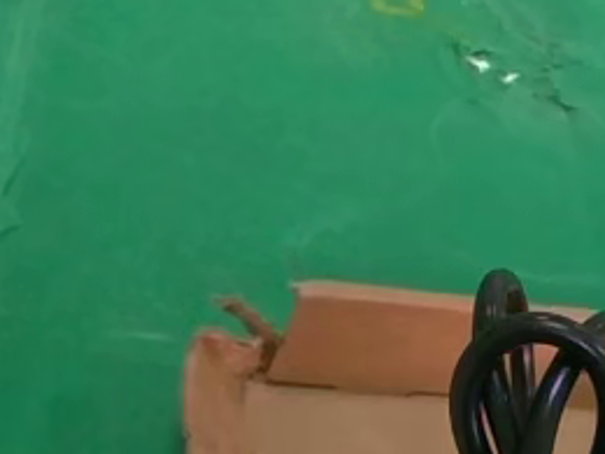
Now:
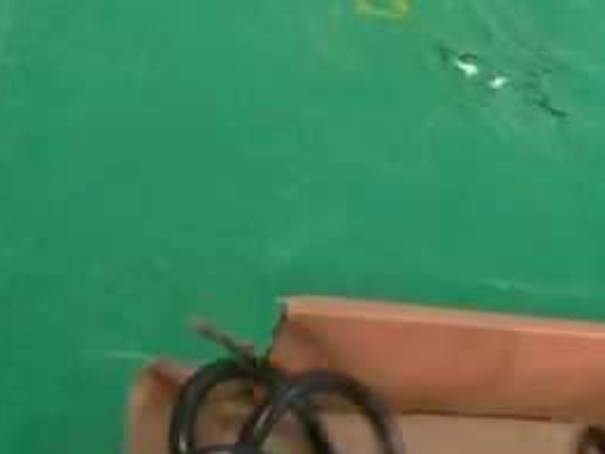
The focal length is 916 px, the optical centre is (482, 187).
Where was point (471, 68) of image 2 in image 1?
[483, 64]
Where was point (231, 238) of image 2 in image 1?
[249, 228]
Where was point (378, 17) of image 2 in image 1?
[393, 15]
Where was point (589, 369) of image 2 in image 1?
hidden
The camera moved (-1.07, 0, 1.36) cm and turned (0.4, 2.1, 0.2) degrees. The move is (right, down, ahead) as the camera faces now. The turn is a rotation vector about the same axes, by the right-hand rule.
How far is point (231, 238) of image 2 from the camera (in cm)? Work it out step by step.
In image 1: (249, 228)
Lens distortion: small
Corrected for the turn = (249, 228) rotated by (-0.4, -2.1, -0.2) degrees = (213, 236)
Disparity in x = 213 - 231 = -18 px
Pixels from centre = 213 - 482 = -269 px
Depth = (focal length * move right - pixels from centre * move ahead) / disparity = (916 * (-1.07) - (-269) * 1.36) / (-18) = (-980.12 - (-365.84)) / (-18) = -614.28 / (-18) = 34.1 cm
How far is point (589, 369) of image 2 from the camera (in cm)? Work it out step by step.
In image 1: hidden, so can't triangulate
Depth ~ 32.9 cm
